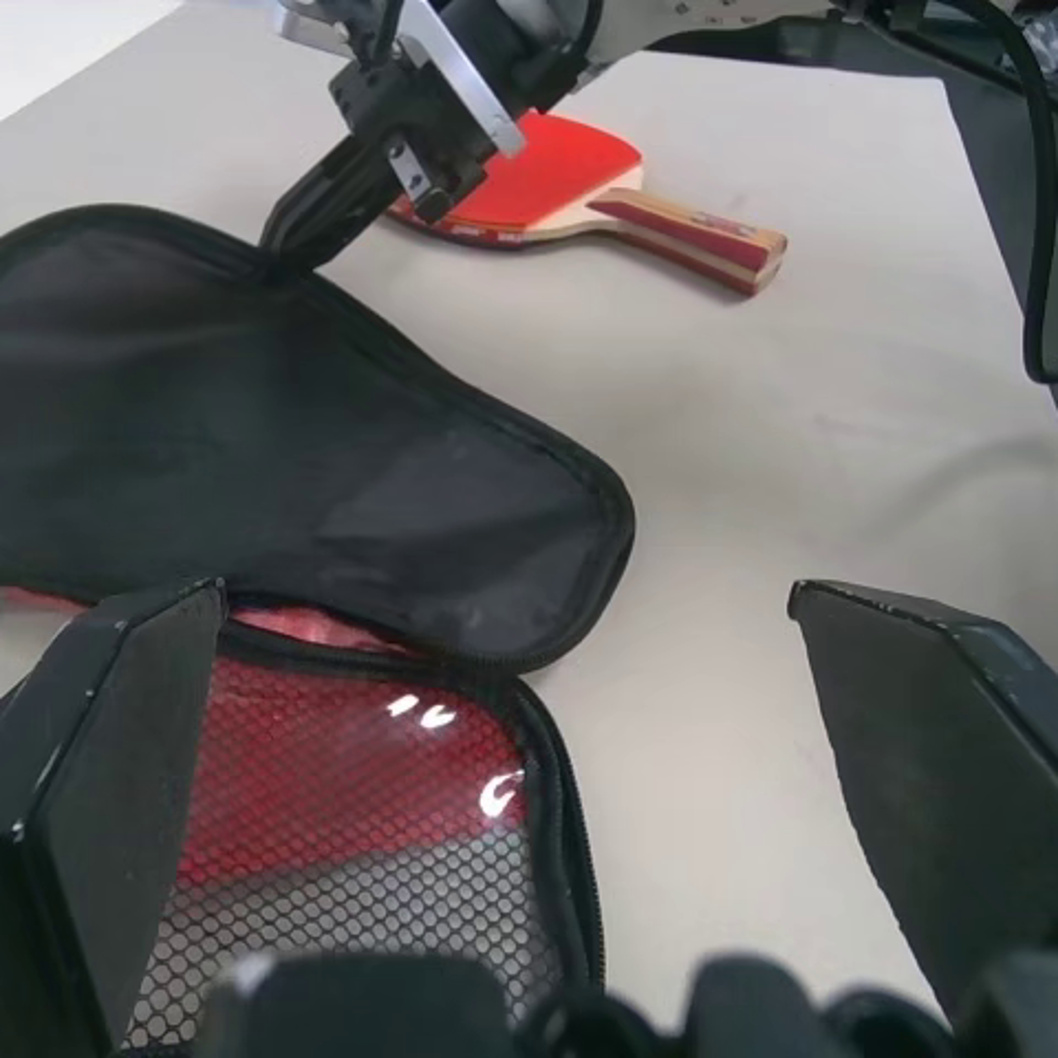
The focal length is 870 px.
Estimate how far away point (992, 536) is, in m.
0.303
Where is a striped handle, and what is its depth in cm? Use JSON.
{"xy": [741, 254], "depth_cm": 39.9}
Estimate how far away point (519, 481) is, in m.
0.310
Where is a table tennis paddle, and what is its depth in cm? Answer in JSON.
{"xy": [569, 186], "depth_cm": 45.1}
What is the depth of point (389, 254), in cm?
42.3
